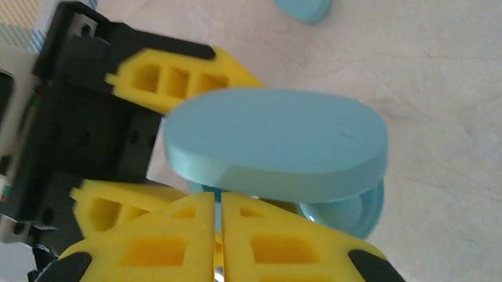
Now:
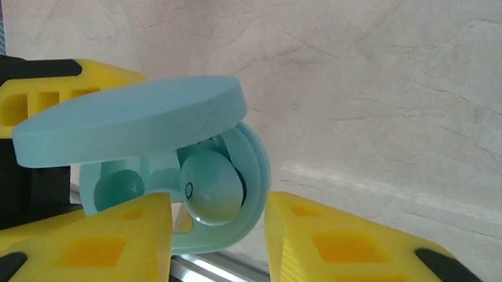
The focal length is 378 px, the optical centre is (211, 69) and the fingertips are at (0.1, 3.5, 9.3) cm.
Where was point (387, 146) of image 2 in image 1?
[463, 223]
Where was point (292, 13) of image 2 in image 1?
[396, 67]
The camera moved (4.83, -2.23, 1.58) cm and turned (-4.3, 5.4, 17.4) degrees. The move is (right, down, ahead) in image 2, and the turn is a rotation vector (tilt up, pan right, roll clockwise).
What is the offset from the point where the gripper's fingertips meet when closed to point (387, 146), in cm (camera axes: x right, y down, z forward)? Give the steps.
Same point in image 1: (463, 223)
Lens distortion: small
With the camera's turn undone = (463, 223) rotated by (4.3, -5.4, -17.4) degrees = (438, 113)
Disparity in x = 438 − 387 = 51 px
Pixels from centre = 438 − 211 = 227 px
Depth = (focal length × move right − pixels from centre × move ahead) / disparity = (378 × 4.83 − 227 × 1.58) / 51 = (1825.74 − 358.66) / 51 = 1467.08 / 51 = 28.8 cm
Right of the camera ≈ 13.6 cm
Down from the camera ≈ 5.9 cm
From the fingertips = (right, down, depth) − fingertips = (13.6, 5.9, 28.8) − (0.1, 3.5, 9.3) = (13.5, 2.4, 19.5) cm
Between the fingers? no
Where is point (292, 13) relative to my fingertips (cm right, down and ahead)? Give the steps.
Same point in image 1: (396, 67)
Lens distortion: small
With the camera's turn undone = (396, 67) rotated by (4.3, -5.4, -17.4) degrees = (343, -9)
Disparity in x = 343 − 292 = 51 px
Pixels from centre = 343 − 211 = 132 px
Depth = (focal length × move right − pixels from centre × move ahead) / disparity = (378 × 4.83 − 132 × 1.58) / 51 = (1825.74 − 208.56) / 51 = 1617.18 / 51 = 31.7 cm
Right of the camera = (x − centre x) × depth / focal length = (292 − 211) × 31.7 / 378 = 6.8 cm
Down from the camera = (y − centre y) × depth / focal length = (13 − 69) × 31.7 / 378 = -4.7 cm
From the fingertips = (right, down, depth) − fingertips = (6.8, -4.7, 31.7) − (0.1, 3.5, 9.3) = (6.7, -8.2, 22.4) cm
Between the fingers? no
